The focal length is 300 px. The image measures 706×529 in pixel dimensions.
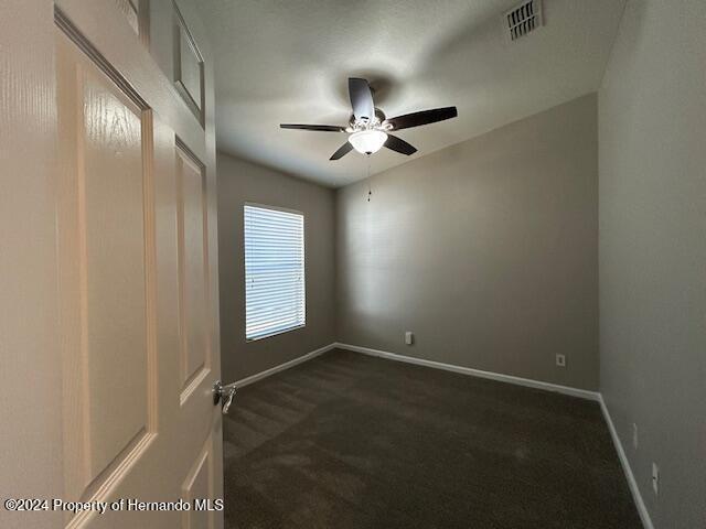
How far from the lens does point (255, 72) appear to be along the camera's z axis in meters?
1.90

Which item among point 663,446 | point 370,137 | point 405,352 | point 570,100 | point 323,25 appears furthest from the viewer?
point 405,352

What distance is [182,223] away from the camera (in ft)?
2.62

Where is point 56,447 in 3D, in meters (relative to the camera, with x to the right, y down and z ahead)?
(-0.34, 0.21, 0.34)

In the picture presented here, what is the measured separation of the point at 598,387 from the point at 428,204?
253 centimetres

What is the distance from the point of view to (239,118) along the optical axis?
2422 mm

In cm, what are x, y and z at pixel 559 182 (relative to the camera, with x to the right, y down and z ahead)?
(204, -81, 292)

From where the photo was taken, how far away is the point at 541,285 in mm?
3047

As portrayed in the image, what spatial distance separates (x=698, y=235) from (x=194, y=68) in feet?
5.76

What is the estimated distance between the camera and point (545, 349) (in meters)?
3.04

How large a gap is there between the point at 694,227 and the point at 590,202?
2087mm

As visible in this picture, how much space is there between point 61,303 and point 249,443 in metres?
2.27

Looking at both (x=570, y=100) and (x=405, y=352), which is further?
(x=405, y=352)

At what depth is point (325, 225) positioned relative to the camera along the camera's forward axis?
4.48 metres

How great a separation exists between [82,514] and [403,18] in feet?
7.17

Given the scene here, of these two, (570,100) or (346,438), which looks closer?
(346,438)

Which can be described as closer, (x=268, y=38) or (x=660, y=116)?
(x=660, y=116)

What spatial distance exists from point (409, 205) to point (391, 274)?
965 mm

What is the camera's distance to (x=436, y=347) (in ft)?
12.2

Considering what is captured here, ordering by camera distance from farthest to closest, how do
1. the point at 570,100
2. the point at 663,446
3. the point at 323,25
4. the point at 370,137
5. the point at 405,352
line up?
the point at 405,352, the point at 570,100, the point at 370,137, the point at 323,25, the point at 663,446

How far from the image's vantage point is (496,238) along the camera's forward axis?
3273 millimetres

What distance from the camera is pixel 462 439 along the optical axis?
2248 millimetres

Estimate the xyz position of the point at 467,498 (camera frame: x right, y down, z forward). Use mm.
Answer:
(653, 1340, 1692)
